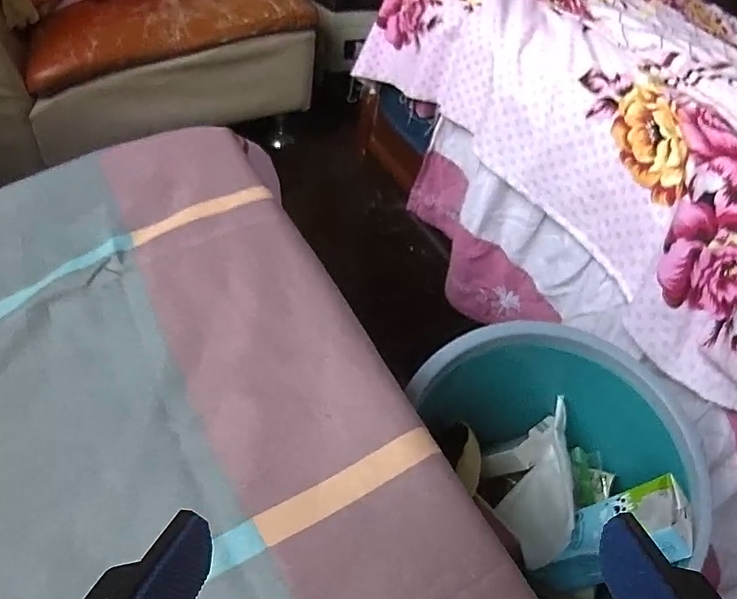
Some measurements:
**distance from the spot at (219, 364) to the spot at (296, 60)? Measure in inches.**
39.8

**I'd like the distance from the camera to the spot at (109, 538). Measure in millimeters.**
187

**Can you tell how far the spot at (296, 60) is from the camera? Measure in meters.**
1.066

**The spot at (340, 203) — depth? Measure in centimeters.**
118.6

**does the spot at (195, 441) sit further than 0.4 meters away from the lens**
No

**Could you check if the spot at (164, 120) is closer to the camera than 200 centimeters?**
Yes

